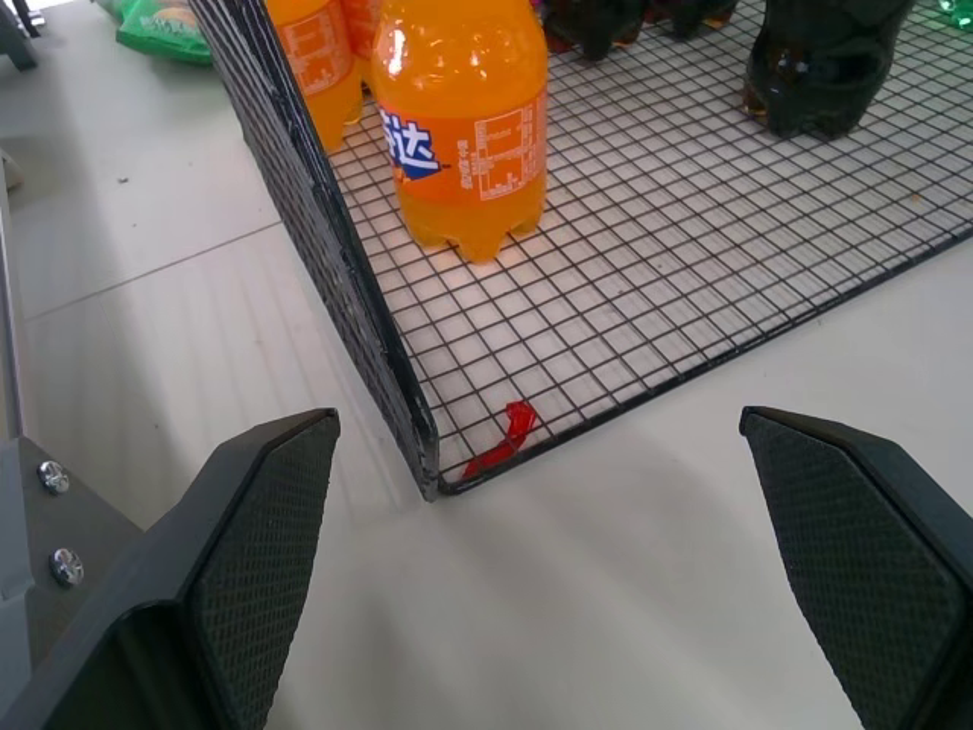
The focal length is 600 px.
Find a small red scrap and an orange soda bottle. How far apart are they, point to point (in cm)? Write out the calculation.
Small red scrap: pixel (520, 422), depth ~ 19.9 cm
Orange soda bottle: pixel (464, 122), depth ~ 19.6 cm
Difference across the image ~ 10.0 cm
Depth difference = 19.9 - 19.6 = 0.3 cm
Total distance = sqrt(difference across the image**2 + depth difference**2) = sqrt(10.0**2 + 0.3**2) = 10.0 cm
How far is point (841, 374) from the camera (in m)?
0.200
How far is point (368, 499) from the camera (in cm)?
18.5
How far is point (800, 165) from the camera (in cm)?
27.4
